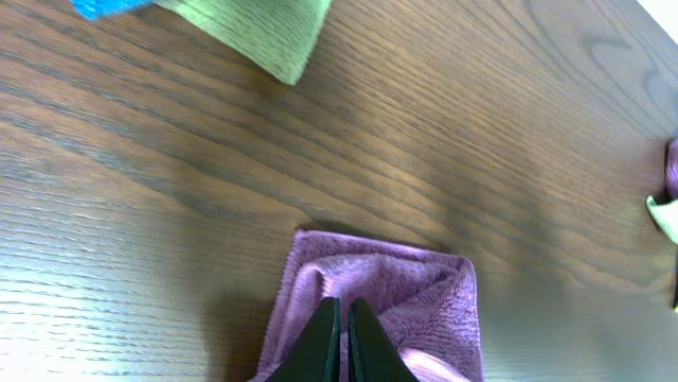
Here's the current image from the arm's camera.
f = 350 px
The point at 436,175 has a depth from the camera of twenty-five centimetres.
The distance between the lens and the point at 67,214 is fifteen centimetres.
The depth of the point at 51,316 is fourteen centimetres.
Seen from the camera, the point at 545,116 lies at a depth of thirty-one centimetres.
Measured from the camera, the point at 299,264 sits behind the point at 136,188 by three centimetres.
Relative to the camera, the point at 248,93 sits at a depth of eighteen centimetres.
